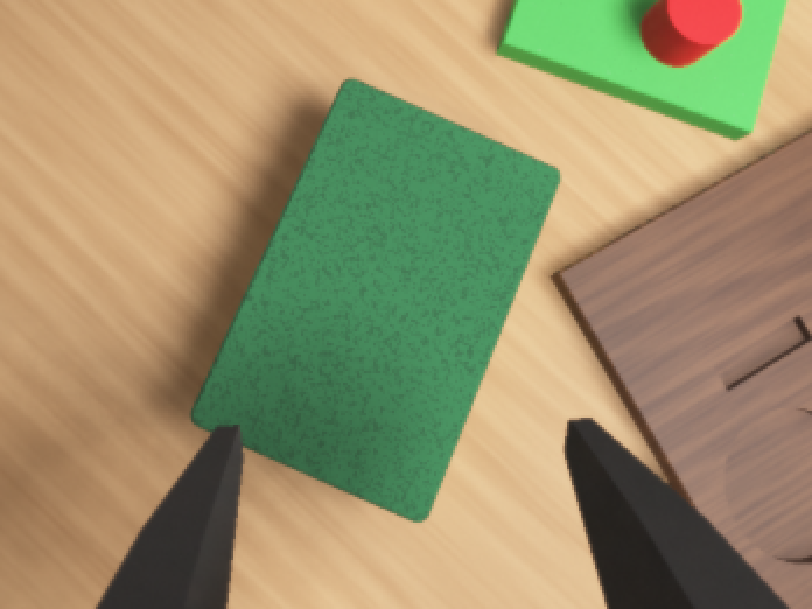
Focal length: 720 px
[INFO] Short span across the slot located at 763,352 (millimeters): 9
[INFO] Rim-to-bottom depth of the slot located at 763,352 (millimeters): 4
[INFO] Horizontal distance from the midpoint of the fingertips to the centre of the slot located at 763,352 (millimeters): 131
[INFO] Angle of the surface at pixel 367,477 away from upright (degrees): 90
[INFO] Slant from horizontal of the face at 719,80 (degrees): 0
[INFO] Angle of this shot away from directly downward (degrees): 10
